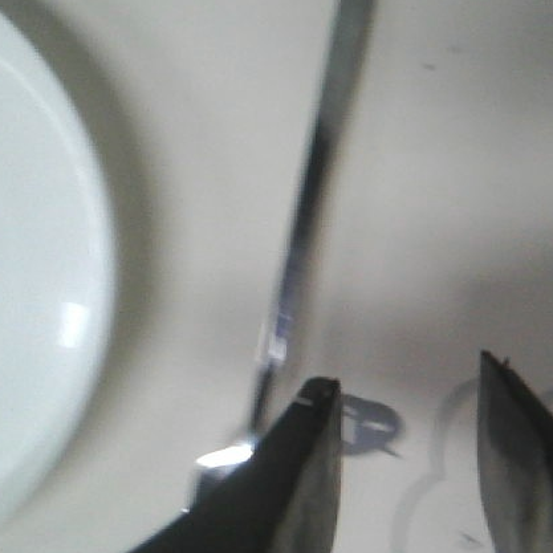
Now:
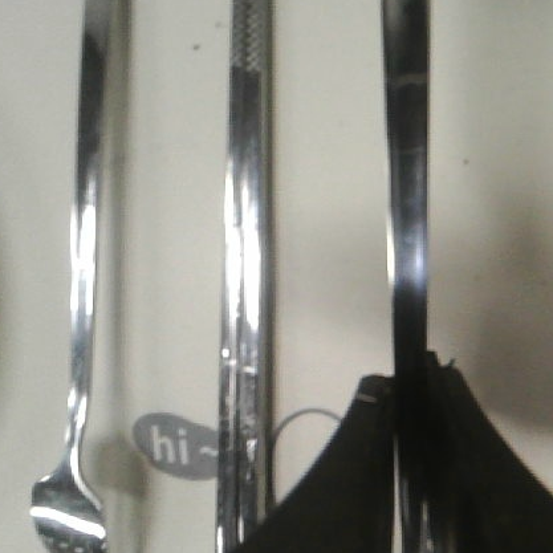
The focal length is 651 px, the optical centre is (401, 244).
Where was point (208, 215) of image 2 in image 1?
[416, 209]
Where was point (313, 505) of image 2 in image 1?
on the gripper
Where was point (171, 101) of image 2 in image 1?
[396, 108]
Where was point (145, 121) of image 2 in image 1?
[366, 122]
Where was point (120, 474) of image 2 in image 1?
hidden
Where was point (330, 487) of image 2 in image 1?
on the gripper
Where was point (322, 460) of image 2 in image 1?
on the gripper
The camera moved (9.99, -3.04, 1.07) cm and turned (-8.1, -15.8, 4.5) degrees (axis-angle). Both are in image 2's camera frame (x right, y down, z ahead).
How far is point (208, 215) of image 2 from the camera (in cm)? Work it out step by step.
Match in image 1: (416, 209)
Lens distortion: small
With the camera's turn undone = (416, 209) rotated by (8.1, 15.8, -4.5) degrees = (597, 103)
Parallax in x = 597 - 208 = 389 px
Pixels from centre = 597 - 401 = 196 px
Depth = (focal length · move right - pixels from centre · move ahead) / parallax = (651 · 9.99 - 196 · 1.07) / 389 = (6503.49 - 209.72) / 389 = 6293.77 / 389 = 16.2 cm
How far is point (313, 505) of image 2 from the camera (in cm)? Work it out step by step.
Match in image 1: it moves with the camera, so can't triangulate
Estimated depth ≈ 7.4 cm
